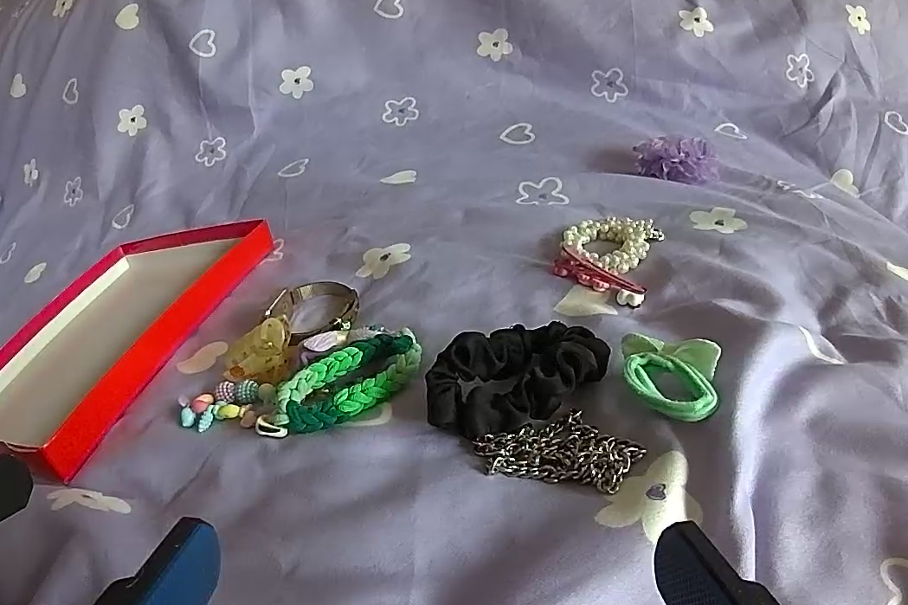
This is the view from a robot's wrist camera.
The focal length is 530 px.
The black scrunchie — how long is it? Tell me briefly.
The estimated length of the black scrunchie is 8.1 centimetres.
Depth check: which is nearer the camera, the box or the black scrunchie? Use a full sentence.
In the depth comparison of the box and the black scrunchie, the closer one is the black scrunchie.
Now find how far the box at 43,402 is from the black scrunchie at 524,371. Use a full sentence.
A string stretched from the black scrunchie at 524,371 to the box at 43,402 would measure 35.6 centimetres.
